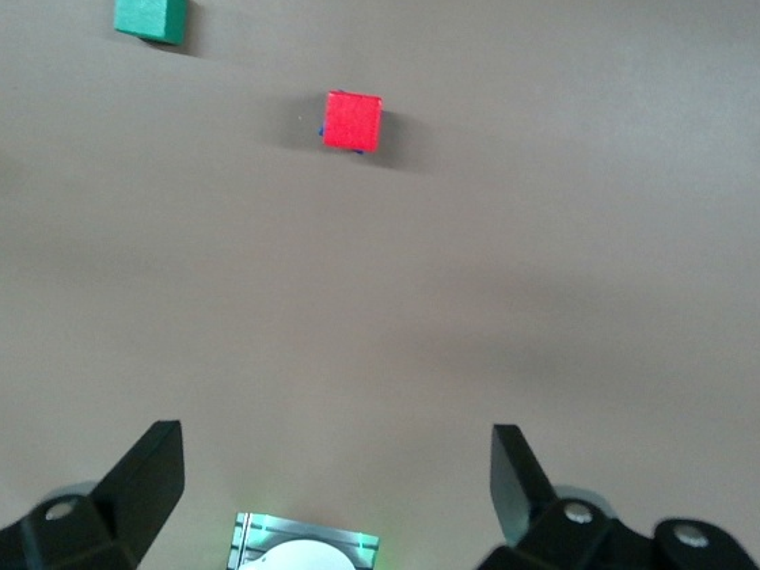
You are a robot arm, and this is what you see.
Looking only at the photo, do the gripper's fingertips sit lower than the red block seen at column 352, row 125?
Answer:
Yes.
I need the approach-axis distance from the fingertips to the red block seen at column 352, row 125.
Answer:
34.0 cm.
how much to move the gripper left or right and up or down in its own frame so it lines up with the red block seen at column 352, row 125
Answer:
Left by 1.0 cm; up by 13.3 cm.
